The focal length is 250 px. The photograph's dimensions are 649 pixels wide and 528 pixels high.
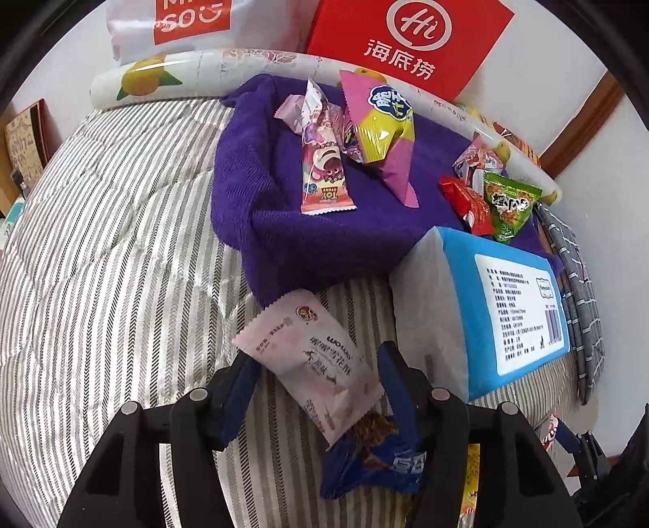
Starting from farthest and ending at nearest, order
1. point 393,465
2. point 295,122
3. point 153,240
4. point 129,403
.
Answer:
point 295,122 > point 153,240 > point 393,465 > point 129,403

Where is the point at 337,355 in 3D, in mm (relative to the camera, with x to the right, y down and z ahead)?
(8, 34, 112)

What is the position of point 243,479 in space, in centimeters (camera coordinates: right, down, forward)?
(-3.8, 9.7, 9.0)

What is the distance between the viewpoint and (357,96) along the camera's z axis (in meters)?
0.15

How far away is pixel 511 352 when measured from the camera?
0.10 metres

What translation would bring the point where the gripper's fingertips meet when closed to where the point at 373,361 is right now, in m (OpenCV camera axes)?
(0.031, 0.011, 0.006)

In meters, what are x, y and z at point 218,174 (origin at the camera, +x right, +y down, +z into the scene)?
(-0.055, -0.057, 0.117)

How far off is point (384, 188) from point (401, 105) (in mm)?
74

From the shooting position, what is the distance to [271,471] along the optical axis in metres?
0.10

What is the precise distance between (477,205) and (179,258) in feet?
0.81

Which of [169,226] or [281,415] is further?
[169,226]

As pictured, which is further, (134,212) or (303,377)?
(134,212)

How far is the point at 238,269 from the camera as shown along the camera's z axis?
13.8 cm

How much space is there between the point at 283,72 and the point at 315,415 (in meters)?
0.28

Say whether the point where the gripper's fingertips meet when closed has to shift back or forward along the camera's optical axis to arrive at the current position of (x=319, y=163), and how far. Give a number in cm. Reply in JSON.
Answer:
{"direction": "forward", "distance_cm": 2.3}

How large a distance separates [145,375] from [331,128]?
0.20m

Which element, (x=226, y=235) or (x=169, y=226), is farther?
(x=169, y=226)

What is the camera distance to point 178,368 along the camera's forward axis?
10.6 centimetres

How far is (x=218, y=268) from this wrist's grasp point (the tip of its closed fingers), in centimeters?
7.2

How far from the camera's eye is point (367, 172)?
19.9 cm

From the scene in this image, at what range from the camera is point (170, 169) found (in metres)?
0.15

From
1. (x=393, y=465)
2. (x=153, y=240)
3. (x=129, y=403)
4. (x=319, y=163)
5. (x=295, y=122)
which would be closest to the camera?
(x=129, y=403)

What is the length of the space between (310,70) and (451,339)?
0.874 ft

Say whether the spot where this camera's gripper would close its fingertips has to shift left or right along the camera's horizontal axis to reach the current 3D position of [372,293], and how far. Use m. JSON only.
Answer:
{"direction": "right", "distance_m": 0.033}

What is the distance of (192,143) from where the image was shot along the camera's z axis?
0.17 m

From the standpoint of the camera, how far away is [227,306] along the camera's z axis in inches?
5.02

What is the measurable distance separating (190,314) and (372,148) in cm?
15.8
